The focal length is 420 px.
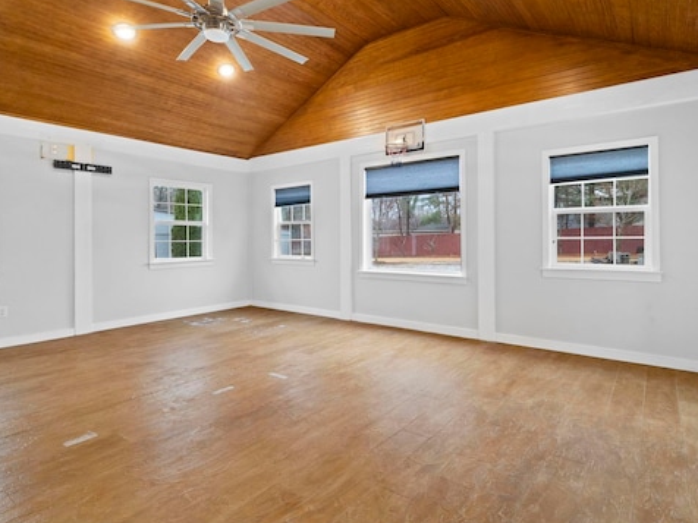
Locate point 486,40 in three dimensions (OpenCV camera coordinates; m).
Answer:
(1.58, -2.54, 4.60)

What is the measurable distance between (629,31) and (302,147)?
14.9 feet

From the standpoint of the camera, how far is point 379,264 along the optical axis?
604cm

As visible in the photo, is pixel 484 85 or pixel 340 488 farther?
pixel 484 85

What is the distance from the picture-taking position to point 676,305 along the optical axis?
3.66m

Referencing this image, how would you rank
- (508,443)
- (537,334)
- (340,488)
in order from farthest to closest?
1. (537,334)
2. (508,443)
3. (340,488)

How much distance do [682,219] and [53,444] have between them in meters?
5.09

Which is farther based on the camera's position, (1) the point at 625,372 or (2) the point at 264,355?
(2) the point at 264,355

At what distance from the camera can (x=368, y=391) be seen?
337cm

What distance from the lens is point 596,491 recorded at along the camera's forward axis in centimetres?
199

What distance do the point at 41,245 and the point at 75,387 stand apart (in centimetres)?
255

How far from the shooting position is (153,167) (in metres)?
6.34

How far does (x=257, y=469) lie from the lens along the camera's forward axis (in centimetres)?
230

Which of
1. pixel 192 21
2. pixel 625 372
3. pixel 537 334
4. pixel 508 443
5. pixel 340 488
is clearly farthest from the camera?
pixel 537 334

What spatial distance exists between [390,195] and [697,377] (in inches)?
149

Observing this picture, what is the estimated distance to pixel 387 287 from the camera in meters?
5.74

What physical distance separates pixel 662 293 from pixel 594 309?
0.59 meters

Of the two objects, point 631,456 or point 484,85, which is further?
point 484,85

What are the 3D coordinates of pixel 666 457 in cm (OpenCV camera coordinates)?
(176, 109, 226)

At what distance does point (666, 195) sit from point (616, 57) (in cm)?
142

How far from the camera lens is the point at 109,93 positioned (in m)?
5.20

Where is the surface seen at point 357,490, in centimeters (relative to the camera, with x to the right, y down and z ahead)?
(5, 111, 208)

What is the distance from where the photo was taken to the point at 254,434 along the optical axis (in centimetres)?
271
